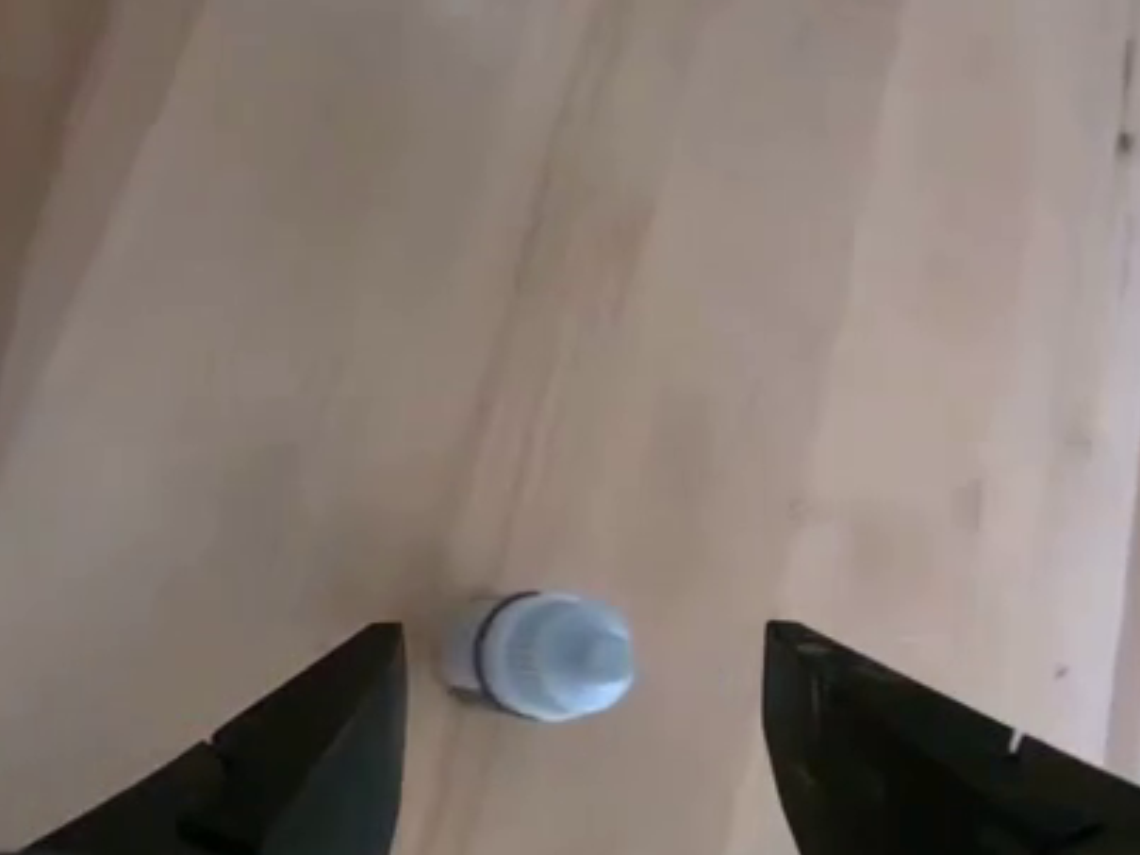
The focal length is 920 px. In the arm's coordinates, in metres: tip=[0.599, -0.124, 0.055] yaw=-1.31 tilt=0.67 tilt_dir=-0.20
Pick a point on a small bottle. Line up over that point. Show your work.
Small bottle: pixel (538, 655)
Spot straight below the gripper: (563, 660)
Error right in the picture ≈ -0.002 m
Error up in the picture ≈ 0.001 m
Picture right, in the arm's axes = (cos(yaw), sin(yaw)) = (cos(-1.31), sin(-1.31)) = (0.258, -0.966)
Picture up, in the arm's axes = (-sin(yaw), cos(yaw)) = (0.966, 0.258)
Move = error right * picture right + error up * picture up = -0.002 * (0.258, -0.966) + 0.001 * (0.966, 0.258) = (0.000, 0.002) m
Target = tip + move = (0.599, -0.124) + (0.000, 0.002) = (0.599, -0.122) m
Length of the move = sqrt(0.000^2 + 0.002^2) = 0.002 m
Lined up already (within 0.02 m)? 0.002 < 0.02, so yes
